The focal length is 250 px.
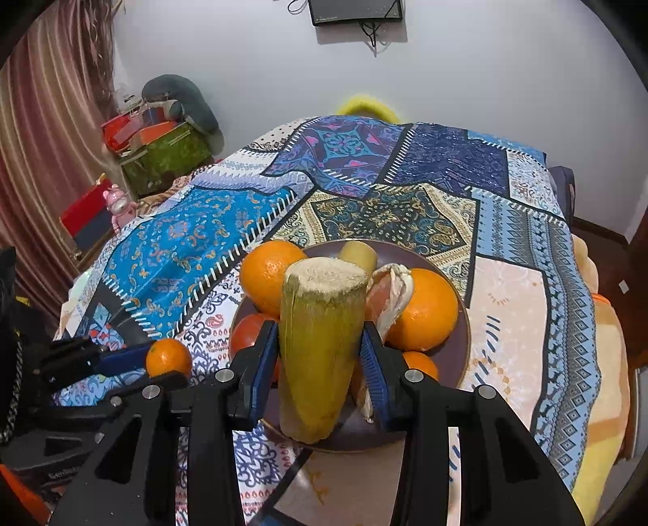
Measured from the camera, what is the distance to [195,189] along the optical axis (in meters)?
0.429

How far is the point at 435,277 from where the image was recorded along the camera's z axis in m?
0.167

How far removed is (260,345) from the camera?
96mm

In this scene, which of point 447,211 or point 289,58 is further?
point 289,58

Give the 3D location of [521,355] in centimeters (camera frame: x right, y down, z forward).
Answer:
(17.7, 7.6, 15.2)

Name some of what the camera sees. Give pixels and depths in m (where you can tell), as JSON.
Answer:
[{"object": "small mandarin", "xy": [419, 364]}, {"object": "yellow-green cut stalk", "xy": [319, 344], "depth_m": 0.098}, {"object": "peeled fruit wedge", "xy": [391, 291], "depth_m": 0.115}]

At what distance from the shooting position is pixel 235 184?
40.5cm

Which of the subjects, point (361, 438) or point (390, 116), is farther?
point (390, 116)

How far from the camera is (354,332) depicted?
103mm

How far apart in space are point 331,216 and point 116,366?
0.281m

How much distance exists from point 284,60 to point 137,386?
137.5 cm

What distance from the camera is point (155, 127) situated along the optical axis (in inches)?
39.95

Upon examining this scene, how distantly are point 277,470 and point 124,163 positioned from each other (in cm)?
170.0

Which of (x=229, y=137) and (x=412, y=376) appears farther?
(x=229, y=137)

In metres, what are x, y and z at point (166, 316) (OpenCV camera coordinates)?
(-0.169, 0.054, 0.241)

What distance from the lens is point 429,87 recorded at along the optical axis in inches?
33.11

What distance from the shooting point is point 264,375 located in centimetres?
8.4

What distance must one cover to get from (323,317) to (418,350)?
9.9 centimetres
